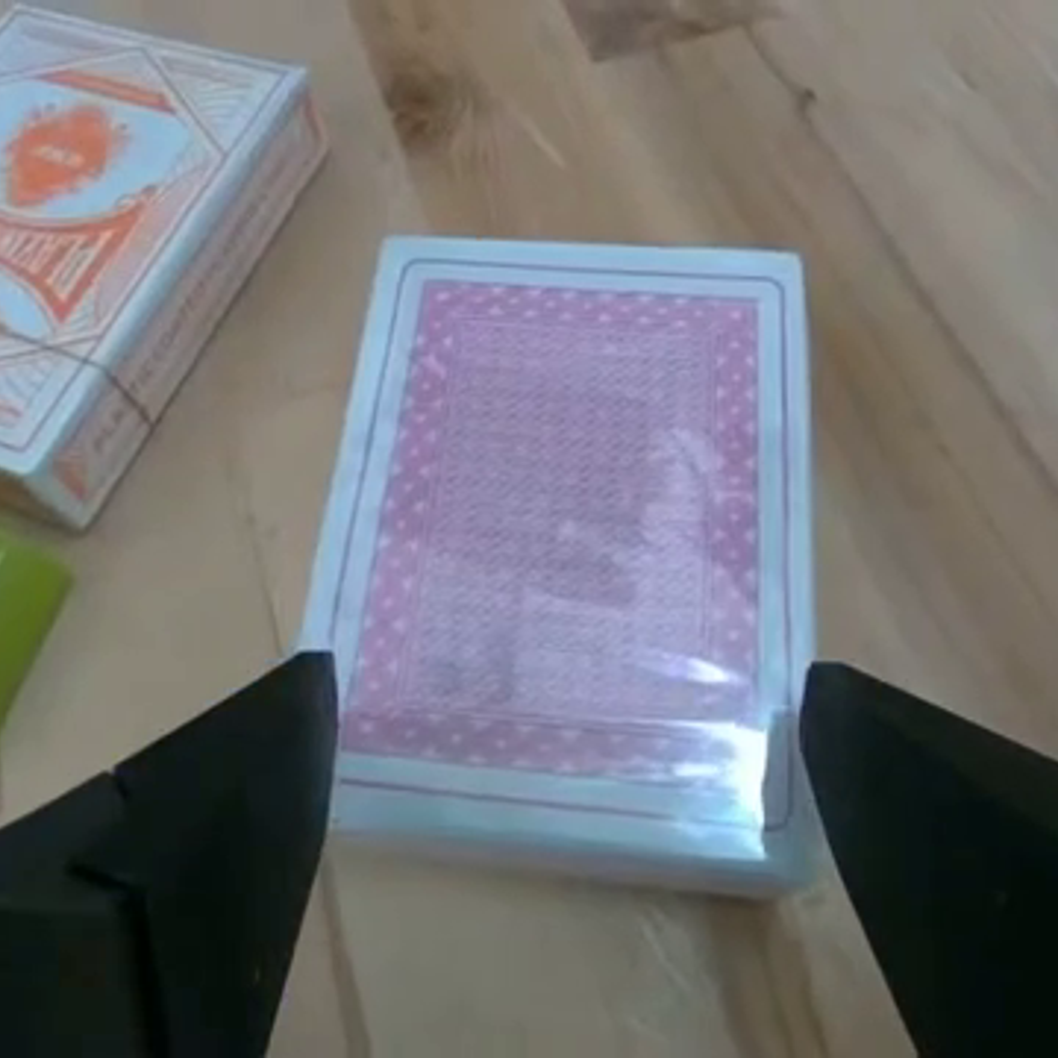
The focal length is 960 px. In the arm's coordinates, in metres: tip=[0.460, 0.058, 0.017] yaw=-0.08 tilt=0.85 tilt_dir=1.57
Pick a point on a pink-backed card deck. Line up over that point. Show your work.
Pink-backed card deck: at (565, 589)
Where the gripper would land: (576, 716)
Error right in the image ≈ 0.000 m
Error up in the image ≈ 0.017 m
Image right, in the arm's axes = (cos(yaw), sin(yaw)) = (cos(-0.08), sin(-0.08)) = (0.997, -0.080)
Image up, in the arm's axes = (-sin(yaw), cos(yaw)) = (0.080, 0.997)
Move = error right × image right + error up × image up = 0.000 × (0.997, -0.080) + 0.017 × (0.080, 0.997) = (0.001, 0.017) m
Target = tip + move = (0.460, 0.058) + (0.001, 0.017) = (0.461, 0.075) m
Length of the move = √(0.001² + 0.017²) = 0.017 m
Lined up before moving (within 0.02 m)? 0.017 < 0.02, so yes
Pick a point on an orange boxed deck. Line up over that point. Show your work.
Orange boxed deck: at (24, 251)
Where the gripper would land: (576, 716)
Error right in the image ≈ -0.088 m
Error up in the image ≈ 0.080 m
Image right, in the arm's axes = (cos(yaw), sin(yaw)) = (cos(-0.08), sin(-0.08)) = (0.997, -0.080)
Image up, in the arm's axes = (-sin(yaw), cos(yaw)) = (0.080, 0.997)
Move = error right × image right + error up × image up = -0.088 × (0.997, -0.080) + 0.080 × (0.080, 0.997) = (-0.081, 0.087) m
Target = tip + move = (0.460, 0.058) + (-0.081, 0.087) = (0.379, 0.145) m
Length of the move = √((-0.081)² + 0.087²) = 0.119 m
Lined up before moving (within 0.02 m)? 0.119 ≥ 0.02, so no
